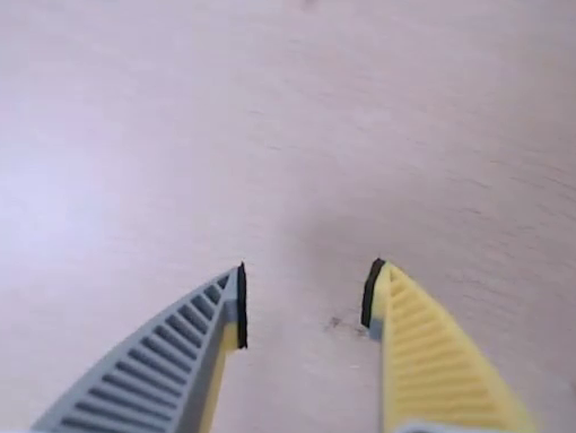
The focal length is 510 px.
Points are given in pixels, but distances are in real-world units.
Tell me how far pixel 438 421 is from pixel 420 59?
0.312ft

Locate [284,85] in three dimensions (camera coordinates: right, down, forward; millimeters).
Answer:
(-1, -36, 140)

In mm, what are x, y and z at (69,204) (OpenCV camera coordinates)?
(-63, -4, 146)

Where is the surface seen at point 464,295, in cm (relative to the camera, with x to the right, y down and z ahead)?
(5.2, 2.3, 15.5)

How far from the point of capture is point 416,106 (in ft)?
0.47

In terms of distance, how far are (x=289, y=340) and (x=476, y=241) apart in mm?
62

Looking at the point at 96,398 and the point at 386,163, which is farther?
the point at 386,163

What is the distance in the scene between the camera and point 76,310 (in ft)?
0.50

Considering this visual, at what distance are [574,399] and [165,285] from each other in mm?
130

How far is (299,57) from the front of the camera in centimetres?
13.9

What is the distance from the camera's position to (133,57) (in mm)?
138

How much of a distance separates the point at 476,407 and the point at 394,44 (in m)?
0.09

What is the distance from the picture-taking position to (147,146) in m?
0.14

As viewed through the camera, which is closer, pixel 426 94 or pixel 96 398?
pixel 96 398

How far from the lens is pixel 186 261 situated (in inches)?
5.93

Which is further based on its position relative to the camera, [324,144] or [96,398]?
[324,144]

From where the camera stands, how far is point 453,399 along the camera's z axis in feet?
0.29

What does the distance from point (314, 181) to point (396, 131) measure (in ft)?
0.09

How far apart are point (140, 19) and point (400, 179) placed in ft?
0.27

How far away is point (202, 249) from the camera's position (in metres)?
0.15

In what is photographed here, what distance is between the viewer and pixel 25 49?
137mm
